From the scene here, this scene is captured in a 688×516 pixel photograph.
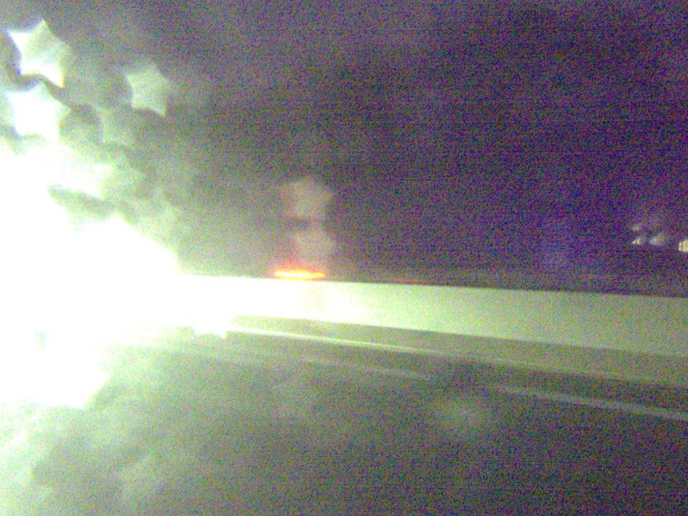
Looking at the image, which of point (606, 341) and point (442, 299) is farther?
point (442, 299)

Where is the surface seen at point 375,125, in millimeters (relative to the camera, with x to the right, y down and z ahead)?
(2414, -9614, 50241)

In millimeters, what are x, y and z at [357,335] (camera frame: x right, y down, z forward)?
(213, 1094, 9896)

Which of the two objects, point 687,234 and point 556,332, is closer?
point 556,332

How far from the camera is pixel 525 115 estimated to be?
141 feet

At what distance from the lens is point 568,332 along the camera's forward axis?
7847 millimetres

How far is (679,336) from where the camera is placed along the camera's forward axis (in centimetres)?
703

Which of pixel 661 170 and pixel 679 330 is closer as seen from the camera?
pixel 679 330

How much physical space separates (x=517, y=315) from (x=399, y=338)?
177cm

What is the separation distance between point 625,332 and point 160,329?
8.48 m

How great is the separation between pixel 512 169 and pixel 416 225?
22.9ft

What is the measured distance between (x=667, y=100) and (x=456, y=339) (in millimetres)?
38698

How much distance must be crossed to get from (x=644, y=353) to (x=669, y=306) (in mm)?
571

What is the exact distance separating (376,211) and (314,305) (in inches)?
1394

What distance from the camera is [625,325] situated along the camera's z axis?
24.3 feet

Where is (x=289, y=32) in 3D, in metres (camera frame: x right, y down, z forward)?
(-0.14, -0.57, 1.77)

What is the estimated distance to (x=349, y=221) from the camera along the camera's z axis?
4776cm

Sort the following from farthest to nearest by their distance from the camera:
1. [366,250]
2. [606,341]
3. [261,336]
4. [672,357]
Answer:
1. [366,250]
2. [261,336]
3. [606,341]
4. [672,357]

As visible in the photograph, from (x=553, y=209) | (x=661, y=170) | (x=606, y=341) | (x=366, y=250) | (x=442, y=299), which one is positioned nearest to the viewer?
(x=606, y=341)

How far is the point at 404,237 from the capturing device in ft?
144

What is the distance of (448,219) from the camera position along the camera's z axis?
156 ft

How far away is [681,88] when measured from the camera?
3988 centimetres

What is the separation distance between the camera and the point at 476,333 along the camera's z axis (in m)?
8.69
